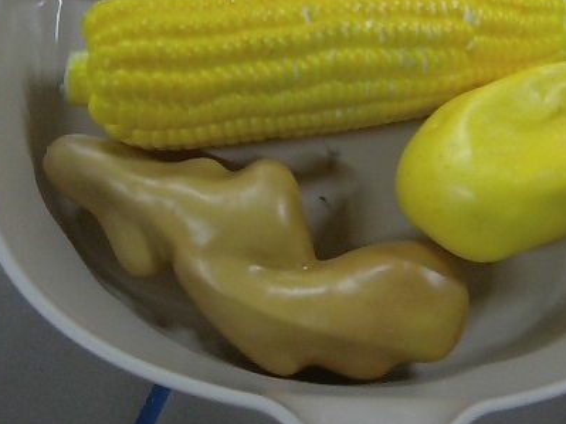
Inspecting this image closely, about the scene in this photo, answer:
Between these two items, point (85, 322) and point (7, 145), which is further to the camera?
point (7, 145)

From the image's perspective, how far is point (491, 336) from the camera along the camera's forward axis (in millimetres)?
182

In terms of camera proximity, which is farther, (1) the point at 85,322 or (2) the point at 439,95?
(2) the point at 439,95

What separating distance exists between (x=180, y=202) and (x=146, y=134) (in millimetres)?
22

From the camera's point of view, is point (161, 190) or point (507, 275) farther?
point (507, 275)

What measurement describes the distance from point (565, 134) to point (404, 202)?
0.045m

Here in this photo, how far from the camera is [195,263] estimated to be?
16.3cm

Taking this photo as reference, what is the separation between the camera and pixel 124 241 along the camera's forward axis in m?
0.175

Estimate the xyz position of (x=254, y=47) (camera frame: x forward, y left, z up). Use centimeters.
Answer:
(17.0, 0.7, 4.3)

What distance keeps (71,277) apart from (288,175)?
0.197 ft

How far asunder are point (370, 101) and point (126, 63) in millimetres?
65

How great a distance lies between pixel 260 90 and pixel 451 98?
5.4cm

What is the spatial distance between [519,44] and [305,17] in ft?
0.202

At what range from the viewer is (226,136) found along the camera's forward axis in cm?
18.1

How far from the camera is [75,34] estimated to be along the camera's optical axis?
0.206 metres

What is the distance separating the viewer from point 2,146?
6.97 inches

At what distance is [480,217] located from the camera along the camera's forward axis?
0.164 metres

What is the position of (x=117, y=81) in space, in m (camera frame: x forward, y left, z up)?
(0.168, 0.042, 0.033)

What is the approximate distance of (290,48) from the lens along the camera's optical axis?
0.170m

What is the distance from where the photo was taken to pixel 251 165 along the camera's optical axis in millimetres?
175

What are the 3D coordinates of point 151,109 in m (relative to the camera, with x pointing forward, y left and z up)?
(0.172, 0.034, 0.027)
